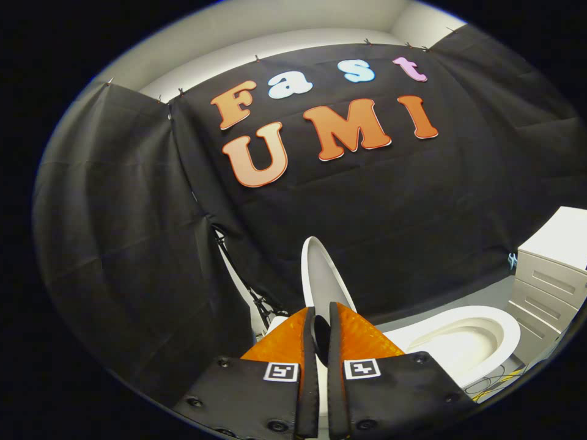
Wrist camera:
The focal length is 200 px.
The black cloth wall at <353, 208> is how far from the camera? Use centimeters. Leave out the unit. 99.7
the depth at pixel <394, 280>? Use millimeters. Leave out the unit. 1050
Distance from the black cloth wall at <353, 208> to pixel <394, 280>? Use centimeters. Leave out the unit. 57.8
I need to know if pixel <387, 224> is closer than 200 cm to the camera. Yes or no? Yes
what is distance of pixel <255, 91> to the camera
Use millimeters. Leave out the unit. 960
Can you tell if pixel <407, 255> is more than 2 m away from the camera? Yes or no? No
